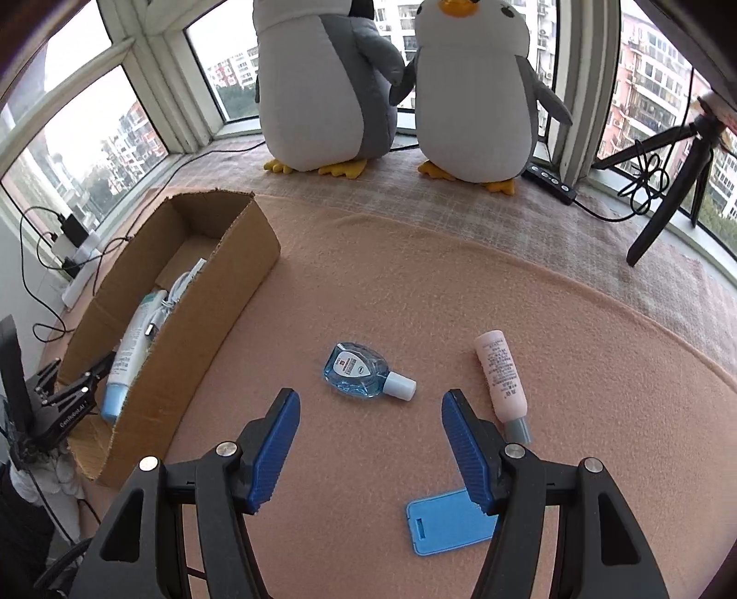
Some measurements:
1. What's the z-distance of the pink tube @ column 499, row 377 from the camera? Answer in a sentence.
The z-distance from the camera to the pink tube @ column 499, row 377 is 0.147 meters.
2. How far does the blue bottle @ column 362, row 376 lie from the point of view of this shot? Answer in a sentence.
The distance between the lens and the blue bottle @ column 362, row 376 is 0.164 meters.
3. what depth is the flat blue card @ column 447, row 525 at
Answer in a sentence.
The flat blue card @ column 447, row 525 has a depth from the camera of 0.124 meters.
4. How far is the pink tube @ column 499, row 377 located from the spot at pixel column 528, row 203? Answer in a sentence.
A straight line from the pink tube @ column 499, row 377 to the spot at pixel column 528, row 203 would be 0.195 meters long.
